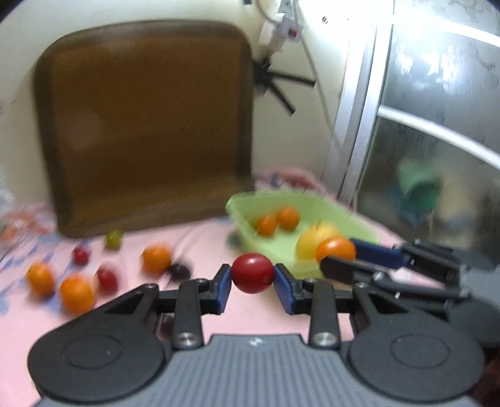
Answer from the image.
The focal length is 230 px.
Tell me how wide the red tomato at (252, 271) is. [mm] About 25 millimetres across.
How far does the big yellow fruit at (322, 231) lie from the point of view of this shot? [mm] Approximately 266 millimetres.
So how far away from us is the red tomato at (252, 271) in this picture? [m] It's about 0.130 metres away.
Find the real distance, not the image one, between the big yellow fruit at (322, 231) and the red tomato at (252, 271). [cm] Just about 15.8 centimetres.
